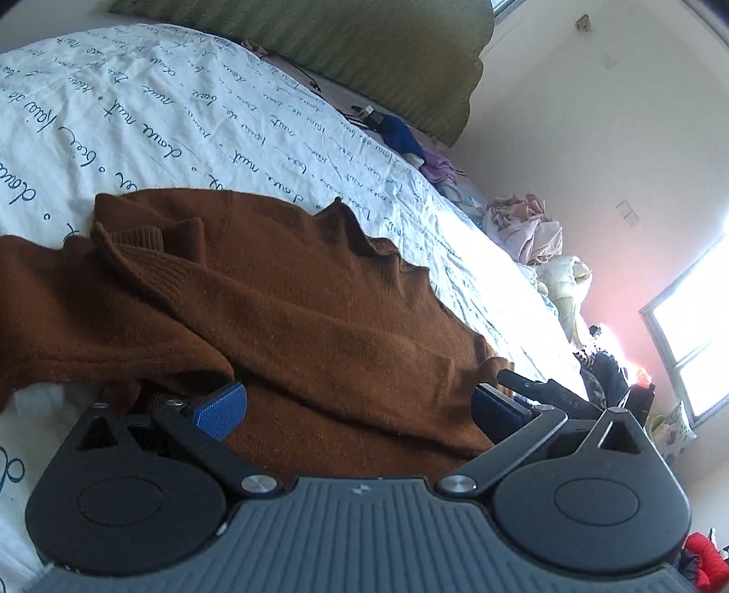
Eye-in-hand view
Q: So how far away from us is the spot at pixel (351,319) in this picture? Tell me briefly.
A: It's about 11.3 in away.
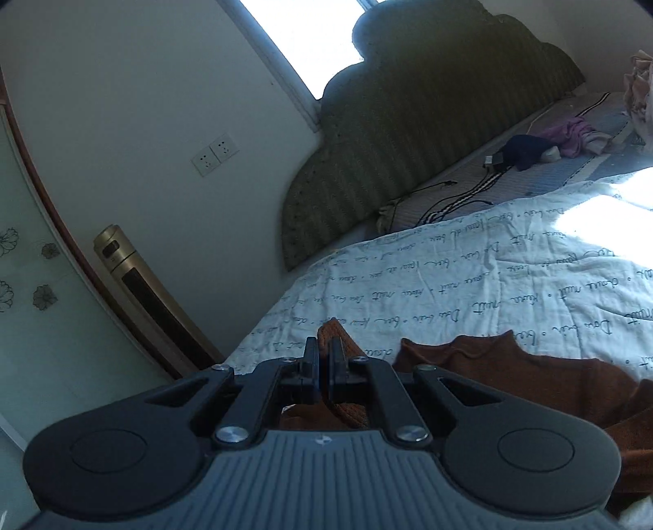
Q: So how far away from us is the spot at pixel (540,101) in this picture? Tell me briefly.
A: It's about 42.7 in away.
